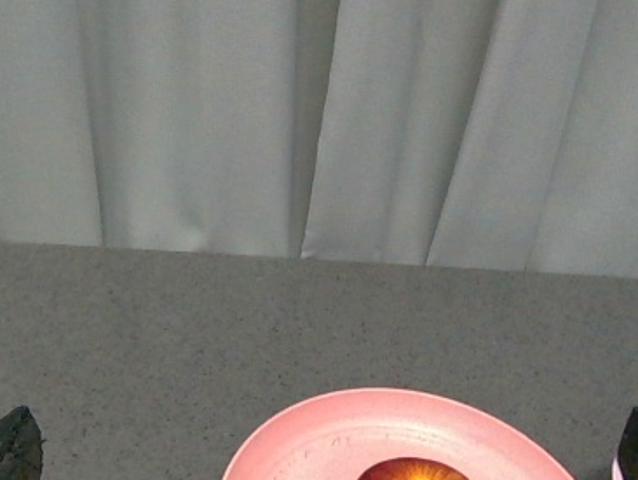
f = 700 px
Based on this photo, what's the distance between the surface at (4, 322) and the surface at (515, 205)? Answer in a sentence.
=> The 3D distance between the surface at (4, 322) and the surface at (515, 205) comes to 0.481 meters.
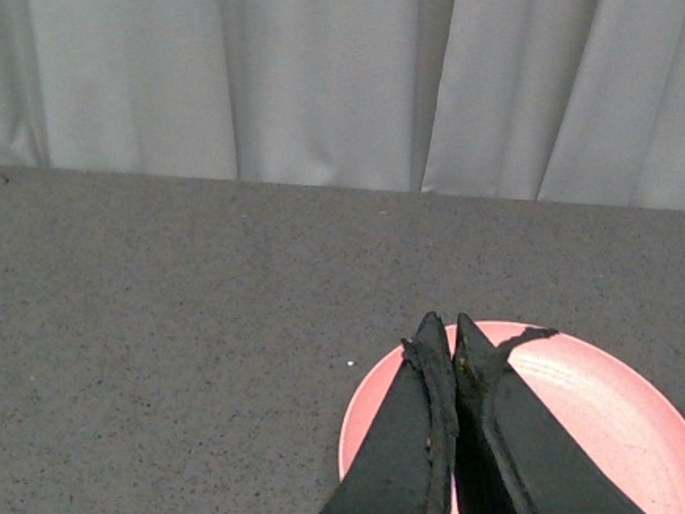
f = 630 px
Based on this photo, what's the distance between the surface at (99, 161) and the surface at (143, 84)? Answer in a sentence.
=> The 3D distance between the surface at (99, 161) and the surface at (143, 84) comes to 0.117 meters.
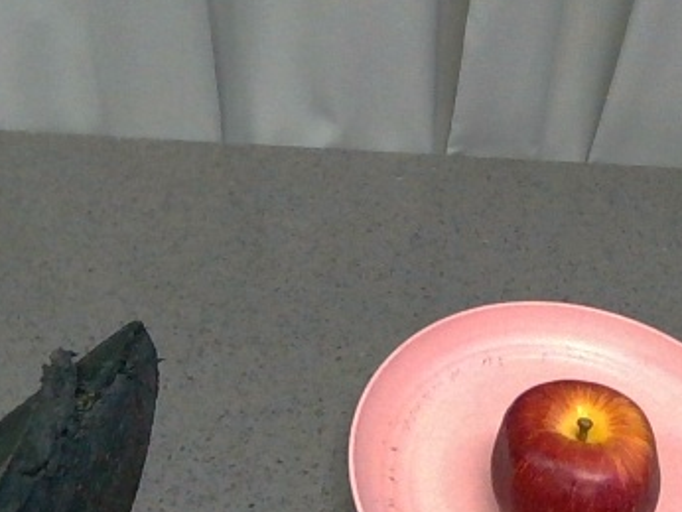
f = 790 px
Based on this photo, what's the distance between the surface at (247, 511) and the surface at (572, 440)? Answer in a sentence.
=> The 3D distance between the surface at (247, 511) and the surface at (572, 440) comes to 0.168 meters.
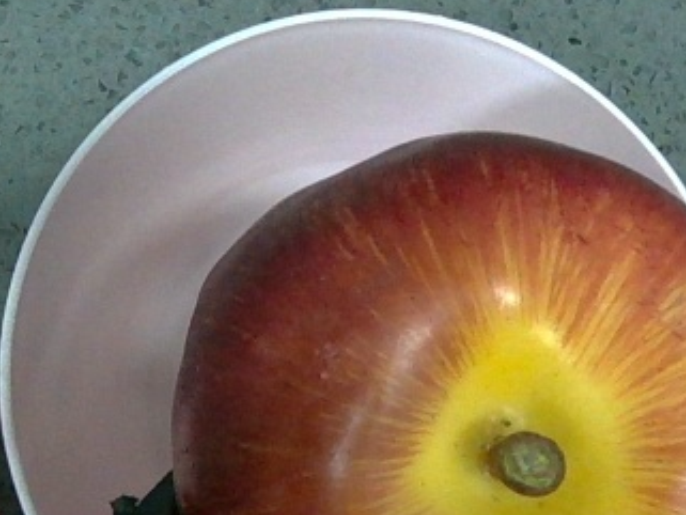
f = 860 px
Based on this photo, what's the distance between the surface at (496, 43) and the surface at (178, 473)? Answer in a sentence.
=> The 3D distance between the surface at (496, 43) and the surface at (178, 473) comes to 0.097 meters.
